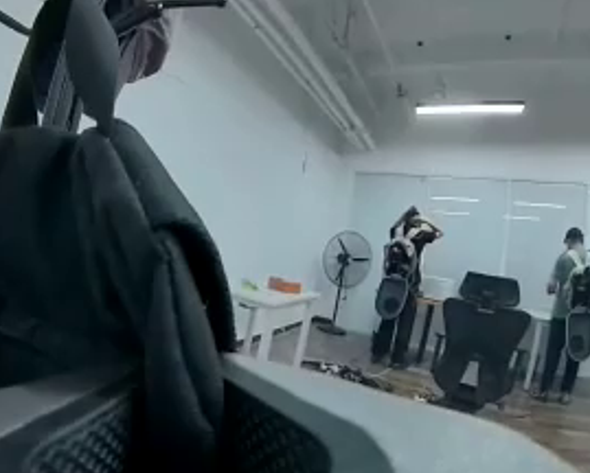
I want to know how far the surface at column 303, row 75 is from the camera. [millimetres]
roughly 2877 millimetres
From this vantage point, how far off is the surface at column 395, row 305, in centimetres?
roughly 337.8 centimetres
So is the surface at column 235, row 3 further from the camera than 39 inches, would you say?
yes
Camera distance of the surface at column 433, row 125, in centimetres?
roughly 455.6 centimetres
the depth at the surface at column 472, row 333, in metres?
roughly 1.953 metres
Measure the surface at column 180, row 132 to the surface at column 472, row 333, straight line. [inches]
roughly 87.7 inches
